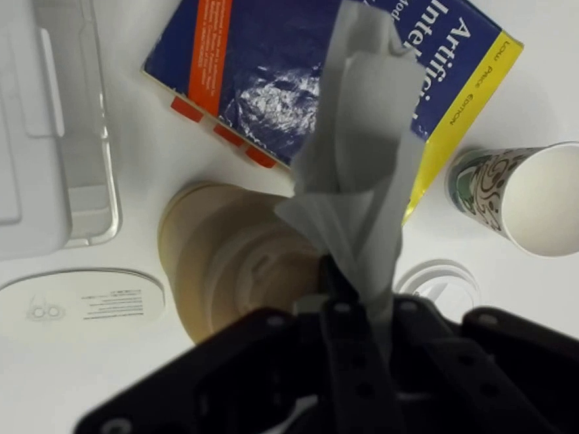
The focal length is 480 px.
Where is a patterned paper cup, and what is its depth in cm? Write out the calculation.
Position in the image: (562, 200)
Edge pixels: (529, 147), (539, 256)
Span in the image = √((539 - 529)² + (256 - 147)²) = 109 px
Real span ≈ 7.7 cm
Distance from the camera = focal length × real span / span in the image = 480 × 7.7 / 109 = 33.9 cm
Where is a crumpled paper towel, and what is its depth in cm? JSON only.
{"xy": [359, 134], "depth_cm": 14.6}
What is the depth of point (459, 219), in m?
0.451
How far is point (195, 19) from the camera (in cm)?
35.1
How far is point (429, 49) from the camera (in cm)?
37.3
